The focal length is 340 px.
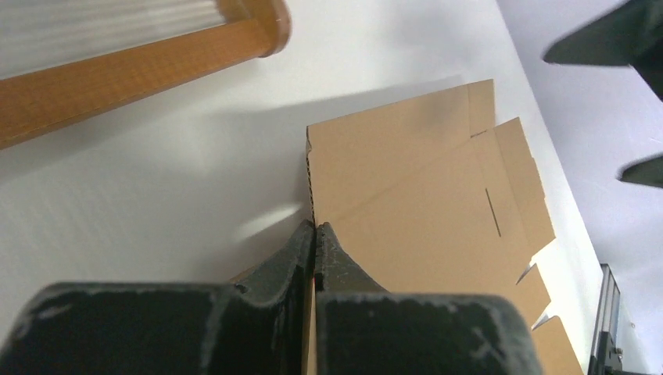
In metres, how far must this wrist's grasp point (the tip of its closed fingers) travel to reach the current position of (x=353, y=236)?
0.068

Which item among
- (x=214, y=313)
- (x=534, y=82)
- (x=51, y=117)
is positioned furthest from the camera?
(x=534, y=82)

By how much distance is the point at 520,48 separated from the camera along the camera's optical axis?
650mm

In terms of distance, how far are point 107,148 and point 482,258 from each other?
325 millimetres

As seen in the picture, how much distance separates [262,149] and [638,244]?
81.4cm

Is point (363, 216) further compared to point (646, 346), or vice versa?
point (646, 346)

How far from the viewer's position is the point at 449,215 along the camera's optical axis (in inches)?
12.18

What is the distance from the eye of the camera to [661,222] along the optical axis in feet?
2.060

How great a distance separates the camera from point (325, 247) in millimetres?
110

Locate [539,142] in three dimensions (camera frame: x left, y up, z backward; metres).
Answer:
(-0.359, 0.081, -0.573)

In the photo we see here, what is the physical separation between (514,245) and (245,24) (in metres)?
0.372

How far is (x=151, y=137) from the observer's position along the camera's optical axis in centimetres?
16.1

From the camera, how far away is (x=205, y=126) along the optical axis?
7.13 inches

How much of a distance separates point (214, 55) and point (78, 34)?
0.057m

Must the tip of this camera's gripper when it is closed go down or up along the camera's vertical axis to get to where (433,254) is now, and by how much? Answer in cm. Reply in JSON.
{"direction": "down", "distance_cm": 3.6}

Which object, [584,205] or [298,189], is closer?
[298,189]

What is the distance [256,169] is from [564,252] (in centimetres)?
54.3

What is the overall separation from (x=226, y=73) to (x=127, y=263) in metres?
0.116

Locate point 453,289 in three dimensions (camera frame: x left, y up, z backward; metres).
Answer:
(-0.106, -0.086, -0.290)

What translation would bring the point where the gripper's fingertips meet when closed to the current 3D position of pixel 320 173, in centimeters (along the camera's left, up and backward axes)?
(0.0, 2.6, -4.4)

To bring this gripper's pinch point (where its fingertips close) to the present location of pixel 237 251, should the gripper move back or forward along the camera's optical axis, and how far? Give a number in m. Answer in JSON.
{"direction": "forward", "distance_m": 0.029}

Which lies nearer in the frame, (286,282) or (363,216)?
(286,282)

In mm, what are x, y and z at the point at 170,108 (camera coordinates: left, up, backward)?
(81, 41, -171)

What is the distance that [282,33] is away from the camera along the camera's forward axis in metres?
0.190

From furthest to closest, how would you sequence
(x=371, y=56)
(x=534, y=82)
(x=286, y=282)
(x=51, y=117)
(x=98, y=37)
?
1. (x=534, y=82)
2. (x=371, y=56)
3. (x=98, y=37)
4. (x=51, y=117)
5. (x=286, y=282)

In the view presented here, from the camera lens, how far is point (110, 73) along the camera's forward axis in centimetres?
13.5

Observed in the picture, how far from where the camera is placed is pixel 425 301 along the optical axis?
0.110 feet
